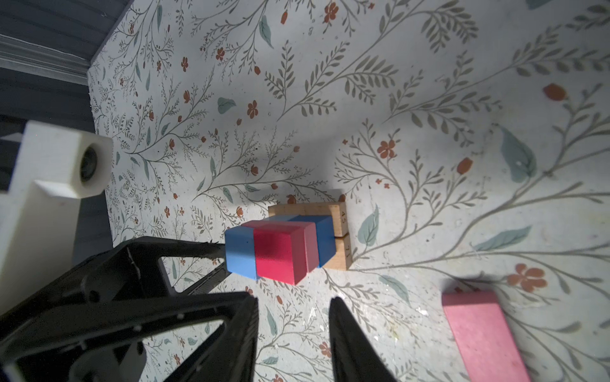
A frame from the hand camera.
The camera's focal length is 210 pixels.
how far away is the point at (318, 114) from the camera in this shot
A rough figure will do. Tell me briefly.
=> Somewhere near 19 centimetres.
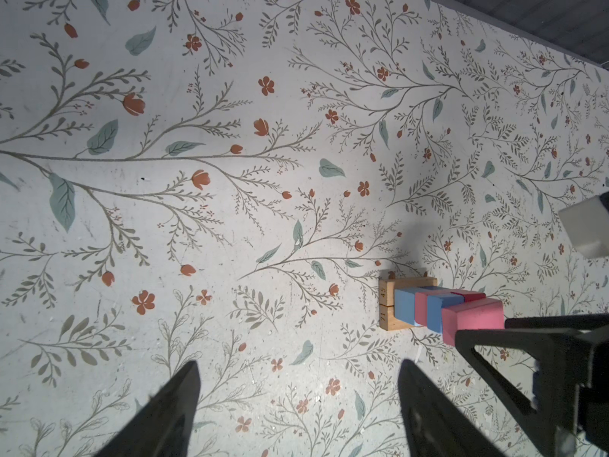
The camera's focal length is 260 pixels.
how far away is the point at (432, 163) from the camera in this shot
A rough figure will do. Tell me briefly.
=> Somewhere near 34 centimetres.
